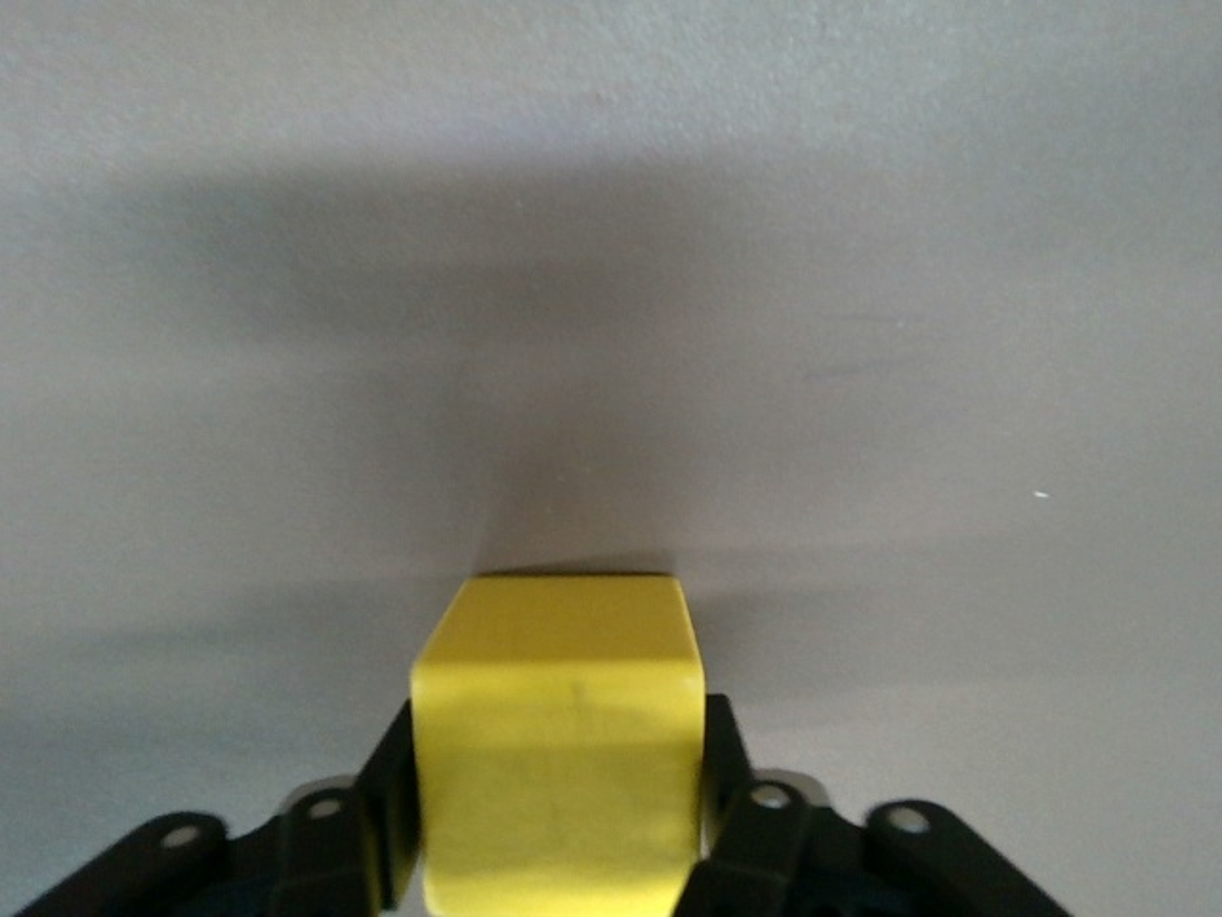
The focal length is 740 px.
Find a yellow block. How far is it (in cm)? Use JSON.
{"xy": [558, 686], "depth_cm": 12.0}
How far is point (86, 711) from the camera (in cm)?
18.1
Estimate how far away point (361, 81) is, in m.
0.128
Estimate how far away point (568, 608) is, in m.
0.146
